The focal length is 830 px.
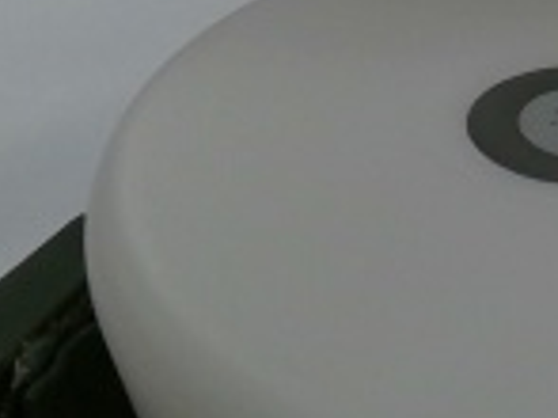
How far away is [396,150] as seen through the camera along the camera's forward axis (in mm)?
64

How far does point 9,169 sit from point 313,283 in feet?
0.733

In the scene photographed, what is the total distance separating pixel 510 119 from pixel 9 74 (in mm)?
262

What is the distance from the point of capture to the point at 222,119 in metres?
0.071

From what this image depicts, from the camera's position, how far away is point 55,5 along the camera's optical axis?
33.9 cm

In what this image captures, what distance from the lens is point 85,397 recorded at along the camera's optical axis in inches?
3.10

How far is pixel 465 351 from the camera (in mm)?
49

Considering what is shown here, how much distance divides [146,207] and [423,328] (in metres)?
0.024

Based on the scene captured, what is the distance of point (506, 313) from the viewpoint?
5.0cm

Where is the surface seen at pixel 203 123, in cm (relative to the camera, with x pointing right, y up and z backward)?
(-0.6, 0.7, -7.1)

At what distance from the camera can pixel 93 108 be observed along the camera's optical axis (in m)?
0.289

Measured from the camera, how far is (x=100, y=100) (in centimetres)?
29.2

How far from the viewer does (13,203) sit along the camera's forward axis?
25.2 cm

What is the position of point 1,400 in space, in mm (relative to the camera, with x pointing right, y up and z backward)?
(-21, -15, -72)

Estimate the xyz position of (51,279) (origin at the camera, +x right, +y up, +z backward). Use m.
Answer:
(-0.021, -0.007, -0.085)

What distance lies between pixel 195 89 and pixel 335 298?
2.9cm
